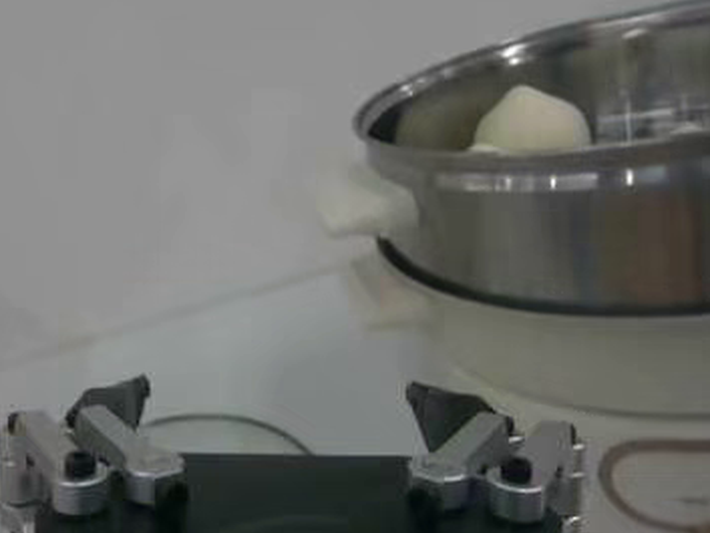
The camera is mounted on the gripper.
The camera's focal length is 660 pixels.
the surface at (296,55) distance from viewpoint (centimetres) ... 63.0
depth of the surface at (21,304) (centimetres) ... 66.7
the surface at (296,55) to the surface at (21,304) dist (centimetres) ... 39.0
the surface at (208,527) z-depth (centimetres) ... 13.7
